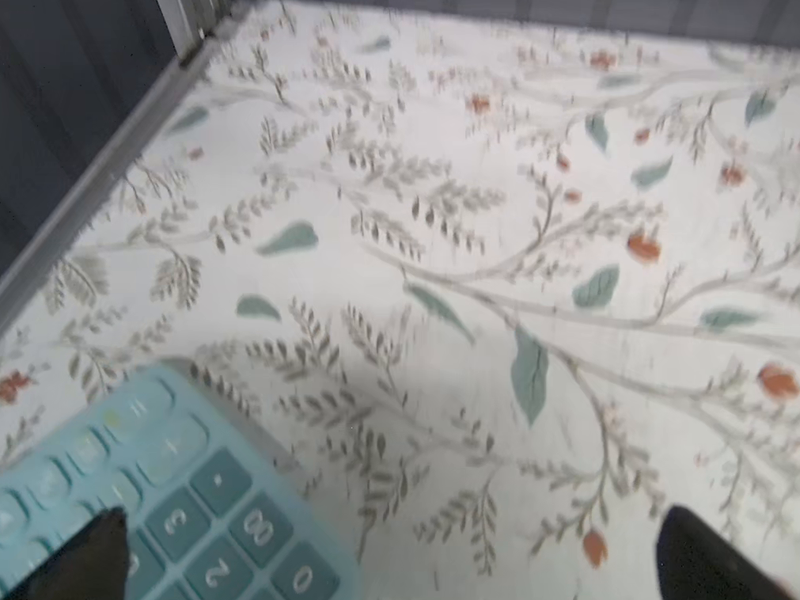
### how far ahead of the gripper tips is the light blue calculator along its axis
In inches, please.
1.6 inches along the approach axis.

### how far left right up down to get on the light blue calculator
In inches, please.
Correction is 1.7 inches left and 3.0 inches down.

